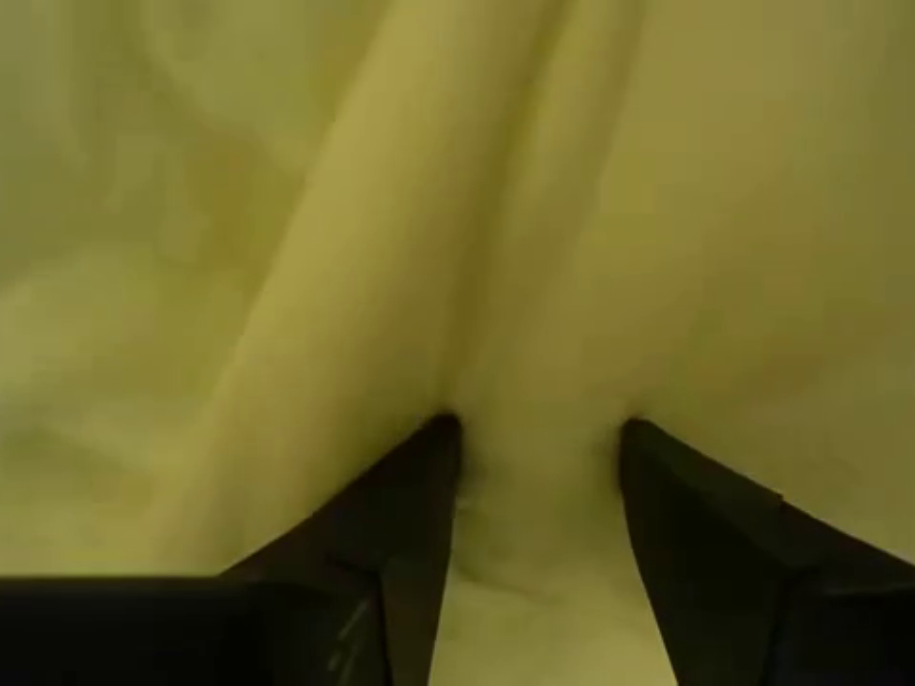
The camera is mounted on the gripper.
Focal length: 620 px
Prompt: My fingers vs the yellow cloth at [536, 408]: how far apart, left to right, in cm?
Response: 0.2 centimeters left

